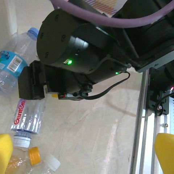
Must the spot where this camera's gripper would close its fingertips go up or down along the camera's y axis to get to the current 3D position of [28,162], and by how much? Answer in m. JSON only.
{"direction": "down", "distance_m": 0.116}

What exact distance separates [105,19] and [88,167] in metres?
0.300

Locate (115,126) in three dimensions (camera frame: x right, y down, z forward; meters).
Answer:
(0.072, 0.101, 0.368)

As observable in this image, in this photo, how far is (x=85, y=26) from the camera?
12.0cm

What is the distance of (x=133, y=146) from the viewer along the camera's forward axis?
1.172 feet

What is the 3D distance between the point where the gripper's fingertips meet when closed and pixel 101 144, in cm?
26.8

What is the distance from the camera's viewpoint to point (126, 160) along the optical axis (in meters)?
0.337

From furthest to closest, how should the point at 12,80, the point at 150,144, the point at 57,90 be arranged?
the point at 150,144 → the point at 12,80 → the point at 57,90

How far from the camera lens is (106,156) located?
329 mm

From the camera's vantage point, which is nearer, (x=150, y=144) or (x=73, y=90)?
(x=73, y=90)

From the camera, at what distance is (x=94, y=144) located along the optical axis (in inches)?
13.14

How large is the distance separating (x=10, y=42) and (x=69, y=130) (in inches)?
10.46

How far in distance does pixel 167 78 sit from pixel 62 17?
375 millimetres

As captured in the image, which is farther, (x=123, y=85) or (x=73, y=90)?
(x=123, y=85)

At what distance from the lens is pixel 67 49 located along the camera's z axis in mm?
126

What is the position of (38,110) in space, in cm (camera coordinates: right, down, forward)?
(-10.2, 4.9, 29.5)

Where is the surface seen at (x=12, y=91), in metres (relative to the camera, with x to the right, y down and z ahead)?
(-0.179, 0.011, 0.335)

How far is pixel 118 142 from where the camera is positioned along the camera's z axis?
1.151ft

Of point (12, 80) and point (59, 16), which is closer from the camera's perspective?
point (59, 16)

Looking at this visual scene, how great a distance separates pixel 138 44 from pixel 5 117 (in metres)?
0.302

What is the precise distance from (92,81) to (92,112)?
171mm

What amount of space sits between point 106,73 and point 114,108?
0.710ft

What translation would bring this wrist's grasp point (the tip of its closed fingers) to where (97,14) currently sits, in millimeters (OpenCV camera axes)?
(11, -95, 24)

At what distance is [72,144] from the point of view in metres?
0.320

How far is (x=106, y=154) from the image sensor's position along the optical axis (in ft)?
1.083

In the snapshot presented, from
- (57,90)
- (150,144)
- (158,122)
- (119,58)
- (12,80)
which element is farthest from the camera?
(158,122)

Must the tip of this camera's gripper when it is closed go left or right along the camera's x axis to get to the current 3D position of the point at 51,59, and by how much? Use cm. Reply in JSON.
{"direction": "left", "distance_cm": 3.2}
